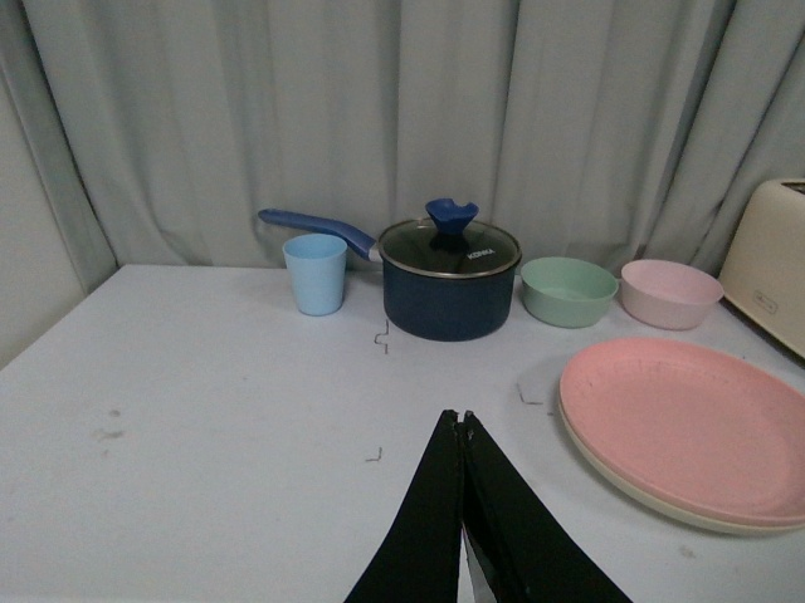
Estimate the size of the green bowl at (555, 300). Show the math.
True size ≈ 11.5 cm
Opposite edges: (523, 292), (615, 292)
Size in pixels = 615 - 523 = 92 px
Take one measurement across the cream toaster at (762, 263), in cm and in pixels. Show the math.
True size ≈ 17.5 cm
Opposite edges: (762, 185), (762, 327)
Size in pixels = 327 - 185 = 142 px
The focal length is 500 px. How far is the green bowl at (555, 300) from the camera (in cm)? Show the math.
Depth = focal length × true size / size in pixels = 500 × 11.5 / 92 = 62.5 cm
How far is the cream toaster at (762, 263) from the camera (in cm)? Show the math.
Depth = focal length × true size / size in pixels = 500 × 17.5 / 142 = 61.6 cm
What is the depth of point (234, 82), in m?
0.57
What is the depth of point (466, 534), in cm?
8.5
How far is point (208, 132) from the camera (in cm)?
59.5
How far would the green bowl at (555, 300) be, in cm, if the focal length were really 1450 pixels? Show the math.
Depth = focal length × true size / size in pixels = 1450 × 11.5 / 92 = 181.2 cm
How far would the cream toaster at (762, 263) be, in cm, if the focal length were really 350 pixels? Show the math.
Depth = focal length × true size / size in pixels = 350 × 17.5 / 142 = 43.1 cm
